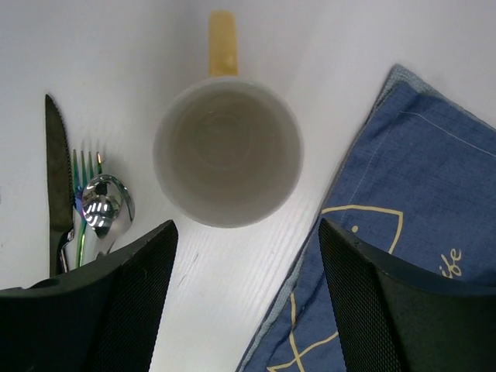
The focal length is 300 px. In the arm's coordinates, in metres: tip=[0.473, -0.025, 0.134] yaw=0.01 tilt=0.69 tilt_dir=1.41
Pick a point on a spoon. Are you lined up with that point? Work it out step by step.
Spoon: pixel (107, 201)
Where the gripper would land if lowered vertically: (242, 212)
Error right in the picture ~ -0.094 m
Error up in the picture ~ -0.006 m (as if seen from straight overhead; perspective puts the point's pixel above the landing spot)
Picture right, in the arm's axes = (cos(yaw), sin(yaw)) = (cos(0.01), sin(0.01)) = (1.000, 0.010)
Picture up, in the arm's axes = (-sin(yaw), cos(yaw)) = (-0.010, 1.000)
Move = error right * picture right + error up * picture up = -0.094 * (1.000, 0.010) + (-0.006) * (-0.010, 1.000) = (-0.094, -0.007) m
Goal = tip + move = (0.473, -0.025) + (-0.094, -0.007) = (0.379, -0.032) m
Distance to move = sqrt((-0.094)**2 + (-0.007)**2) = 0.094 m
Lined up (within 0.02 m)? 0.094 >= 0.02, so no
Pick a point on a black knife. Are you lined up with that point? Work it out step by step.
Black knife: pixel (60, 193)
Where the gripper would land if lowered vertically: (242, 212)
Error right in the picture ~ -0.137 m
Error up in the picture ~ -0.004 m
Picture right, in the arm's axes = (cos(yaw), sin(yaw)) = (cos(0.01), sin(0.01)) = (1.000, 0.010)
Picture up, in the arm's axes = (-sin(yaw), cos(yaw)) = (-0.010, 1.000)
Move = error right * picture right + error up * picture up = -0.137 * (1.000, 0.010) + (-0.004) * (-0.010, 1.000) = (-0.137, -0.005) m
Goal = tip + move = (0.473, -0.025) + (-0.137, -0.005) = (0.336, -0.030) m
Distance to move = sqrt((-0.137)**2 + (-0.005)**2) = 0.137 m
Lined up (within 0.02 m)? 0.137 >= 0.02, so no
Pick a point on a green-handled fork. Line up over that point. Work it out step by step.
Green-handled fork: pixel (80, 182)
Where the gripper would land if lowered vertically: (242, 212)
Error right in the picture ~ -0.122 m
Error up in the picture ~ 0.004 m
Picture right, in the arm's axes = (cos(yaw), sin(yaw)) = (cos(0.01), sin(0.01)) = (1.000, 0.010)
Picture up, in the arm's axes = (-sin(yaw), cos(yaw)) = (-0.010, 1.000)
Move = error right * picture right + error up * picture up = -0.122 * (1.000, 0.010) + 0.004 * (-0.010, 1.000) = (-0.122, 0.003) m
Goal = tip + move = (0.473, -0.025) + (-0.122, 0.003) = (0.351, -0.022) m
Distance to move = sqrt((-0.122)**2 + 0.003**2) = 0.122 m
Lined up already (within 0.02 m)? 0.122 >= 0.02, so no
